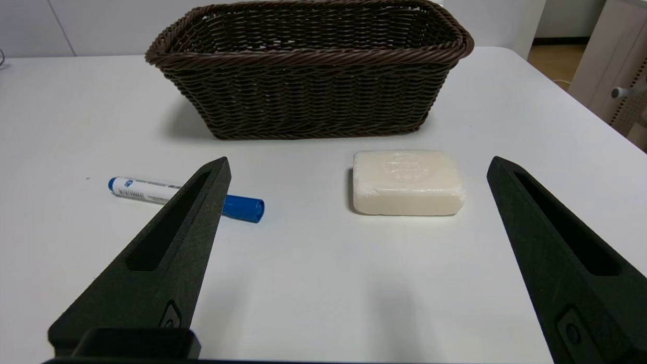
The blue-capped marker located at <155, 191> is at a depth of 292 mm.
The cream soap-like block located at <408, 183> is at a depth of 265 mm.
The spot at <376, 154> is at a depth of 295 mm.
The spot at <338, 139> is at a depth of 372 mm.
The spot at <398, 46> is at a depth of 455 mm.
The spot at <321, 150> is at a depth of 356 mm.
